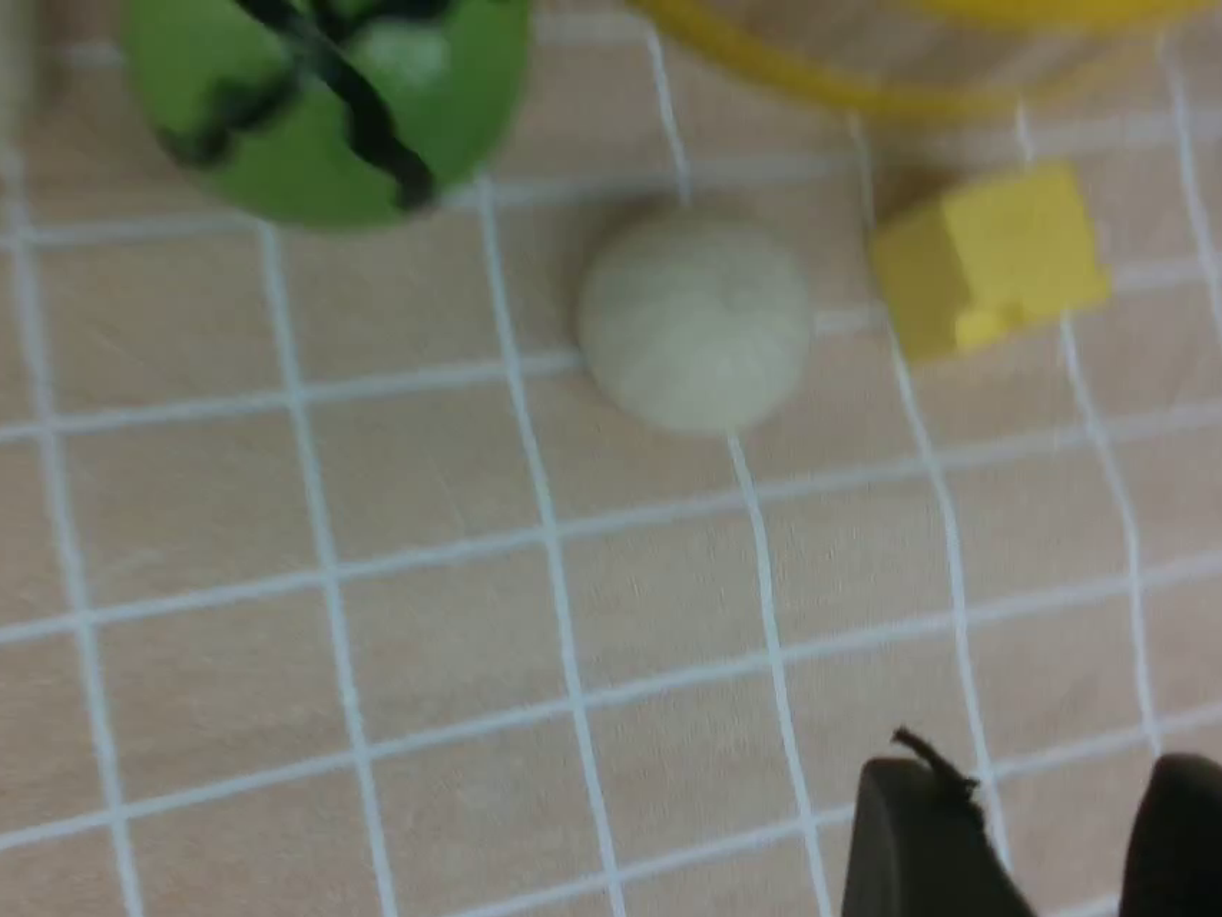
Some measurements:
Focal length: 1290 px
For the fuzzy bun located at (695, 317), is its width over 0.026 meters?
Yes.
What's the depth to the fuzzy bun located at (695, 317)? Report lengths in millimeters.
263
